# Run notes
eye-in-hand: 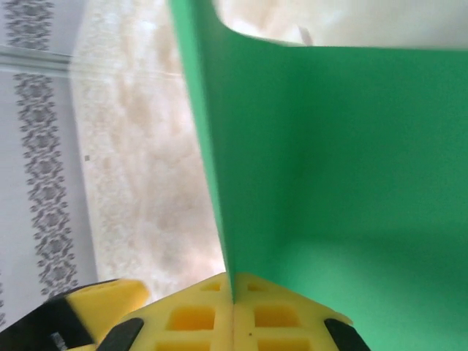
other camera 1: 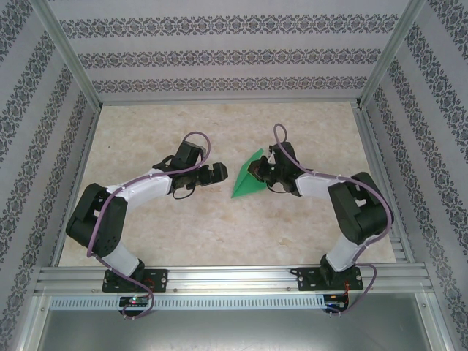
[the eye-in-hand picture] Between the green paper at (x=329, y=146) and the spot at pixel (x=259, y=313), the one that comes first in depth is the spot at pixel (x=259, y=313).
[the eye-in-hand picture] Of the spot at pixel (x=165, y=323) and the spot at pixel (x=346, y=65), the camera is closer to the spot at pixel (x=165, y=323).
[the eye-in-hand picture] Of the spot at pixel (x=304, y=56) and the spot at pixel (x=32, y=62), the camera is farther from the spot at pixel (x=32, y=62).
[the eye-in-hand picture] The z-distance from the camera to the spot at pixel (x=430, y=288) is 11 centimeters.
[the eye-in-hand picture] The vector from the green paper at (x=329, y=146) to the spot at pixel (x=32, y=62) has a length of 72 centimeters.
